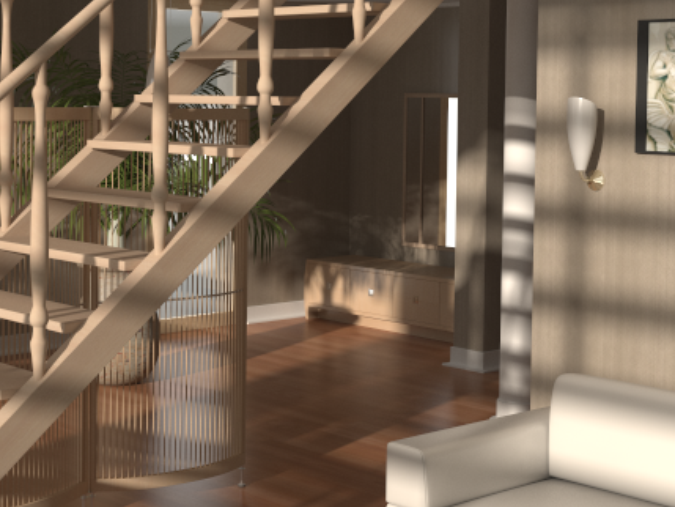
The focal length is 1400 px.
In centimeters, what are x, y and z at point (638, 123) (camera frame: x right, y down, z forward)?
(110, -48, 509)

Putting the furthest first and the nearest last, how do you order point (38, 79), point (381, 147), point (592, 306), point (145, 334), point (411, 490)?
point (381, 147) → point (145, 334) → point (592, 306) → point (411, 490) → point (38, 79)

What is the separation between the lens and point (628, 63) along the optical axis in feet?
16.8

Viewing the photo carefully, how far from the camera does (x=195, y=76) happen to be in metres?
5.47

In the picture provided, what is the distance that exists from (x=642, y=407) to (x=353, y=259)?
614 centimetres

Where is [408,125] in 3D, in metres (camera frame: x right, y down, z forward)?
(0.54, -0.98, 10.56)

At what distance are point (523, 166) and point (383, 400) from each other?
5.33 ft

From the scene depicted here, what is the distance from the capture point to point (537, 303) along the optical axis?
553 centimetres

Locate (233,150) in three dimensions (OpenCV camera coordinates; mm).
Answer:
(-338, -336, 4530)

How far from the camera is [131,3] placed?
31.2 ft

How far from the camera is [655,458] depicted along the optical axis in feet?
15.1

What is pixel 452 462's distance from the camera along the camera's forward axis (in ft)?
15.0

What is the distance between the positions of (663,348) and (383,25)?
5.11 feet

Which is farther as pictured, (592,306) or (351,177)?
(351,177)

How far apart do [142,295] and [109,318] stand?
134 mm

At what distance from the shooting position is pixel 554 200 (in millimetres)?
5431

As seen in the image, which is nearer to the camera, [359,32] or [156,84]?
[156,84]

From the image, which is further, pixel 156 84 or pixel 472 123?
pixel 472 123

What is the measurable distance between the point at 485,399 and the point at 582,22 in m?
3.20

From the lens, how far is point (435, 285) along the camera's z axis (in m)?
9.72

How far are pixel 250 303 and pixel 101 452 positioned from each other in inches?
153

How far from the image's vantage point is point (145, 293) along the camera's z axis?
426 centimetres

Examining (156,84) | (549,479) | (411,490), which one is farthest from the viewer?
(549,479)
